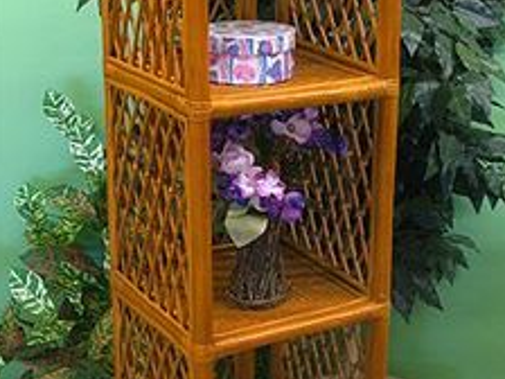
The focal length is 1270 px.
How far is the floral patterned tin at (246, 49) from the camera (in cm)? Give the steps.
Edges: (208, 52), (295, 52)
True span: about 10.6 cm
Span in the image = 295 - 208 = 87 px
Depth = focal length * true span / span in the image = 1270 * 10.6 / 87 = 154.7 cm
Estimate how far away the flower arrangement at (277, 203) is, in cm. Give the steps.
Edges: (274, 113), (274, 304)
True span: about 25.3 cm
Span in the image = 304 - 113 = 191 px
Depth = focal length * true span / span in the image = 1270 * 25.3 / 191 = 168.2 cm
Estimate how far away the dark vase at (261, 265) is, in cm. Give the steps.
Edges: (268, 221), (268, 307)
True span: about 11.4 cm
Span in the image = 307 - 221 = 86 px
Depth = focal length * true span / span in the image = 1270 * 11.4 / 86 = 168.3 cm
